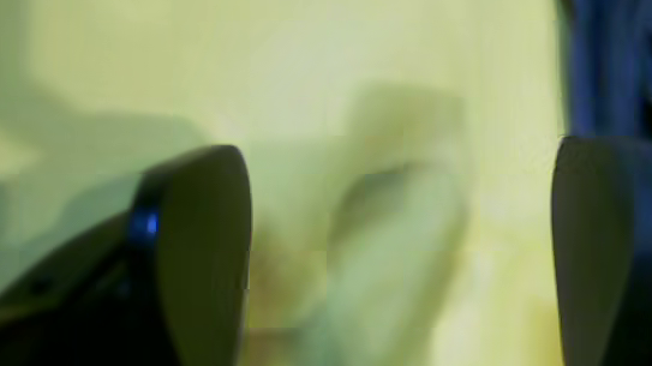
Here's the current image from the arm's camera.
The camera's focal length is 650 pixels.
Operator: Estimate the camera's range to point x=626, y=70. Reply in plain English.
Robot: From the lens, point x=626, y=70 is about 156 mm away.
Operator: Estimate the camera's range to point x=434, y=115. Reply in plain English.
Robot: From the lens, point x=434, y=115 is about 158 mm away.
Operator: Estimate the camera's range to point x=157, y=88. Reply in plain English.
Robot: From the lens, point x=157, y=88 is about 146 mm away.
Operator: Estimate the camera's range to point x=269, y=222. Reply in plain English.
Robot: From the lens, point x=269, y=222 is about 150 mm away.
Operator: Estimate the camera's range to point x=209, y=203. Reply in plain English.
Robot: From the lens, point x=209, y=203 is about 100 mm away.
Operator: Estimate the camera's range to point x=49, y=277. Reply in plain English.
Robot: From the lens, point x=49, y=277 is about 82 mm away.
